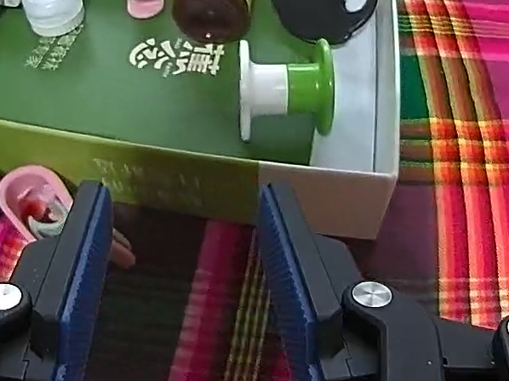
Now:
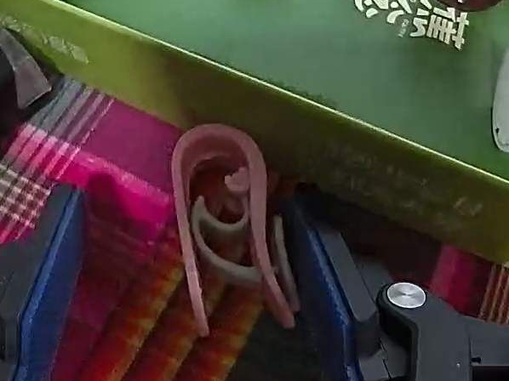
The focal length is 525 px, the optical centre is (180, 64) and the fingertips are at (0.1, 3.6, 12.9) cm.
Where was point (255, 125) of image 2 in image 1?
[57, 162]
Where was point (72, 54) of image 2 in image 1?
out of view
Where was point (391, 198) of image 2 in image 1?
[162, 194]
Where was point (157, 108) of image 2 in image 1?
out of view
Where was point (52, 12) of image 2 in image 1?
out of view
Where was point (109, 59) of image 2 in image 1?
out of view
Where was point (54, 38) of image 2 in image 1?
out of view
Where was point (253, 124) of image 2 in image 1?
[55, 162]
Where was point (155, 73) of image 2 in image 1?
out of view
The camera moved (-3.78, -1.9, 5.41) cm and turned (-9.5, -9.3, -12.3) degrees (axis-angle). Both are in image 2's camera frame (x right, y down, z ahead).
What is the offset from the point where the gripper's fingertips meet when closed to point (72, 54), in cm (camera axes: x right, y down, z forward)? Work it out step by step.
In image 1: out of view, so can't triangulate
Depth by eye ≈ 14.3 cm
Right of the camera = (x - centre x) × depth / focal length = (72 - 180) × 14.3 / 525 = -2.9 cm
Down from the camera = (y - centre y) × depth / focal length = (54 - 64) × 14.3 / 525 = -0.3 cm
Offset = (right, down, depth) - fingertips = (-2.9, -0.3, 14.3) - (0.1, 3.6, 12.9) = (-3.0, -3.9, 1.4) cm
Between the fingers? no
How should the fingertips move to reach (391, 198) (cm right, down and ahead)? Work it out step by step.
In image 1: (162, 194)
Lens distortion: too large to triangulate
Depth by eye ≈ 11.1 cm
Right of the camera ≈ 4.9 cm
Down from the camera ≈ 3.1 cm
Offset = (right, down, depth) - fingertips = (4.9, 3.1, 11.1) - (0.1, 3.6, 12.9) = (4.8, -0.5, -1.8) cm
Between the fingers? maybe
